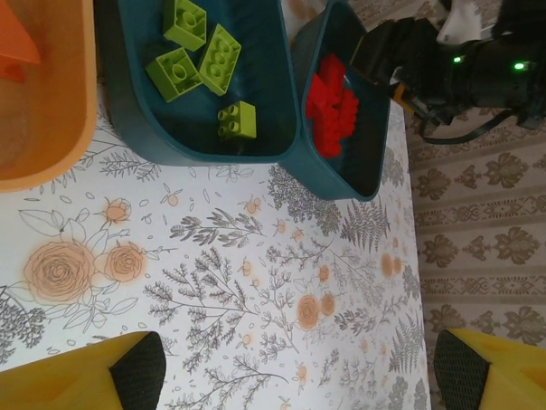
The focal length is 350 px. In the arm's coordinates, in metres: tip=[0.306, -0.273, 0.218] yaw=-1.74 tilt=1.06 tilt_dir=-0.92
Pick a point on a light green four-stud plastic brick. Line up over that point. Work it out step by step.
Light green four-stud plastic brick: pixel (236, 118)
Spot straight below the gripper: (50, 324)
Offset right in the image ≈ 0.116 m
Offset up in the image ≈ 0.179 m
Image right, in the arm's axes = (cos(yaw), sin(yaw)) = (cos(-1.74), sin(-1.74)) = (-0.168, -0.986)
Image up, in the arm's axes = (-sin(yaw), cos(yaw)) = (0.986, -0.168)
Move = offset right × image right + offset up × image up = 0.116 × (-0.168, -0.986) + 0.179 × (0.986, -0.168) = (0.157, -0.144) m
Target = tip + move = (0.306, -0.273) + (0.157, -0.144) = (0.463, -0.417) m
Length of the move = √(0.157² + (-0.144)²) = 0.213 m
Lined up before moving (within 0.02 m)? 0.213 ≥ 0.02, so no
